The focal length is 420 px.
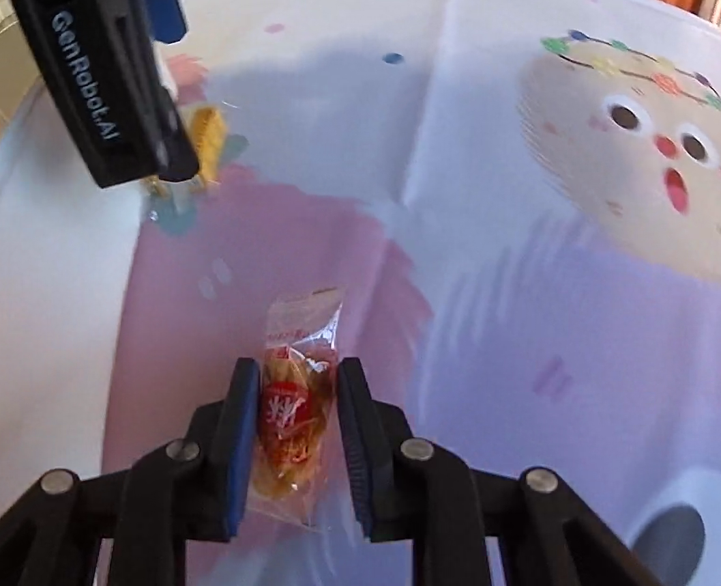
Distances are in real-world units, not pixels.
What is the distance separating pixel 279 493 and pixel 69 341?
0.09m

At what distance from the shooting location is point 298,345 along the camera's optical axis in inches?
5.02

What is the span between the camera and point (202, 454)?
0.249 ft

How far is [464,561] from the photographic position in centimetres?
5.2

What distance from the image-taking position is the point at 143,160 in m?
0.09

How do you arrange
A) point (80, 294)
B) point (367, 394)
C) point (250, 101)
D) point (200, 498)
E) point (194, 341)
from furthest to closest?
point (250, 101), point (194, 341), point (80, 294), point (367, 394), point (200, 498)

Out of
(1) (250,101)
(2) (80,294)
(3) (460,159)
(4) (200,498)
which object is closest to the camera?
(4) (200,498)

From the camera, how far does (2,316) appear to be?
83 millimetres

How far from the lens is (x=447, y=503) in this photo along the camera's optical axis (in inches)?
2.58

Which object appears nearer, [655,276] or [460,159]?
[655,276]

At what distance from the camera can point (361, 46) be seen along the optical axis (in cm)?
20.9

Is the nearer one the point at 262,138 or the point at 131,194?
the point at 131,194

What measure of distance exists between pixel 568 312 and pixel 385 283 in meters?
0.07

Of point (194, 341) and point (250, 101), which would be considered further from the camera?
point (250, 101)

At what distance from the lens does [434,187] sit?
0.538 ft

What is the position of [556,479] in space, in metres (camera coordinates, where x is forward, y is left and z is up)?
(0.071, -0.040, -0.037)

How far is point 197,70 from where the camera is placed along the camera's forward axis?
0.727 feet

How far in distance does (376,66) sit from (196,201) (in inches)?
4.66

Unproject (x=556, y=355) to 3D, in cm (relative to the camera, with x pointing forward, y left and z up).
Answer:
(13.2, -6.8, -2.2)

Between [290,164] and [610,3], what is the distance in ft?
0.91

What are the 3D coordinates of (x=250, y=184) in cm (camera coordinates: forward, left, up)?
(17.5, 4.8, 4.8)

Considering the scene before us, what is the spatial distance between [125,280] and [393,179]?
4.72 inches

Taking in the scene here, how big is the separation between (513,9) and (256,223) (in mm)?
220
